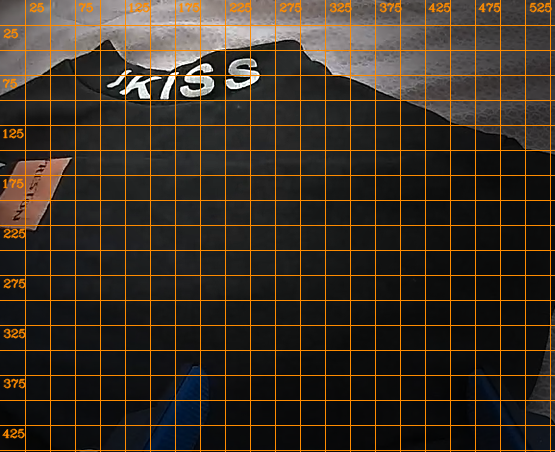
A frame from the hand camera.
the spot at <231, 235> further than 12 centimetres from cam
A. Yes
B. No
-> A
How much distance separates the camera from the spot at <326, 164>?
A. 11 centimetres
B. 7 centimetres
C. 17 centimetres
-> C
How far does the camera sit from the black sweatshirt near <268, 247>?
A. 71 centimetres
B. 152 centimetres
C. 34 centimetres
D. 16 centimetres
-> D
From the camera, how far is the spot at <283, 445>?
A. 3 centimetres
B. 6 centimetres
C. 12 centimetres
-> C
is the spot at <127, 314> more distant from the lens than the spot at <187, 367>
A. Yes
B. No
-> A
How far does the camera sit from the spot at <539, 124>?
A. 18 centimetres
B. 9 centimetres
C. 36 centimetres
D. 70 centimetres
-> A
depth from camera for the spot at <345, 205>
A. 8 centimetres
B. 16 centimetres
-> B
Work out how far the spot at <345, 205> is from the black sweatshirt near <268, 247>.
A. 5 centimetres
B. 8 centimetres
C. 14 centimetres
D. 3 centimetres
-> D
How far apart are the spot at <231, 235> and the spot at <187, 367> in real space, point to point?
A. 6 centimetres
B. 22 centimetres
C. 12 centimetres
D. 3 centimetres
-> A
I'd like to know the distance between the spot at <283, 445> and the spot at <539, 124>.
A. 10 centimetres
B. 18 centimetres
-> B
